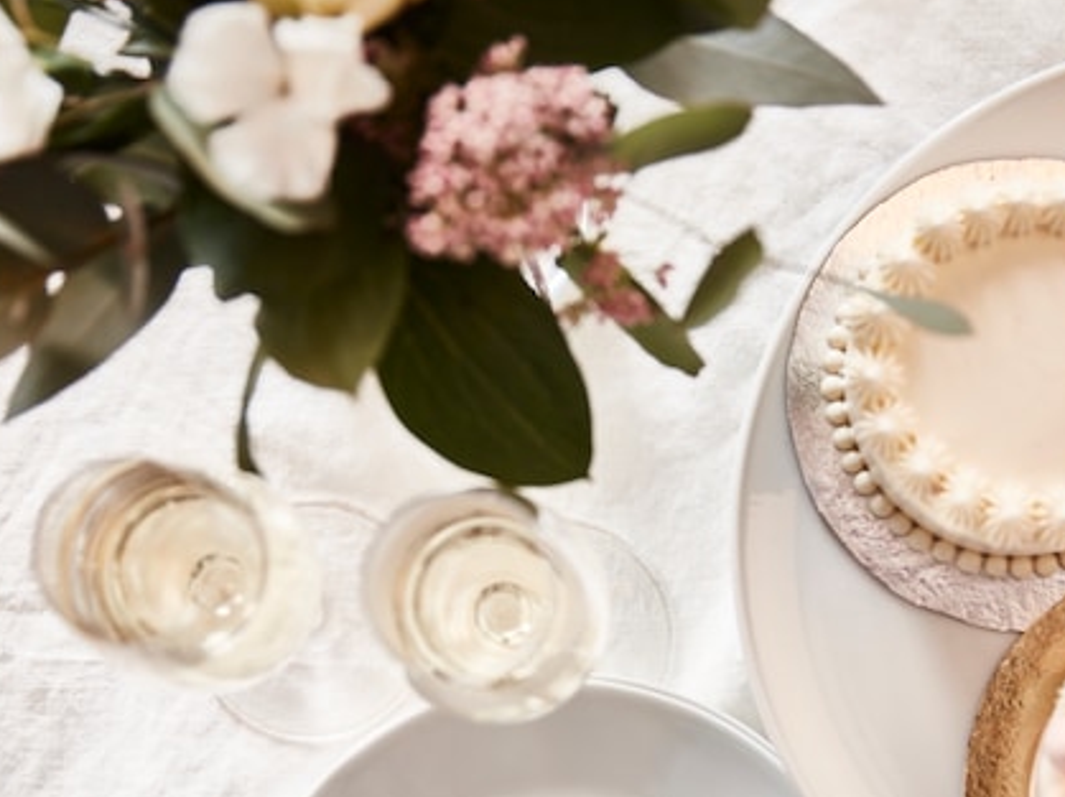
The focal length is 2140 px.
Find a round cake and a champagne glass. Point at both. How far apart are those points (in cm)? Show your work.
Round cake: pixel (1028, 380), depth ≈ 65.4 cm
Champagne glass: pixel (222, 592), depth ≈ 60.5 cm
Difference across the image ≈ 24.5 cm
Depth difference = 65.4 − 60.5 = 4.9 cm
Straight-line distance = √(difference across the image² + depth difference²) = √(24.5² + 4.9²) = 25.0 cm
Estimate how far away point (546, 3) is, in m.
0.48
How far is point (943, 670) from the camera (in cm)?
66.5
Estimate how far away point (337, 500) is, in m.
0.71
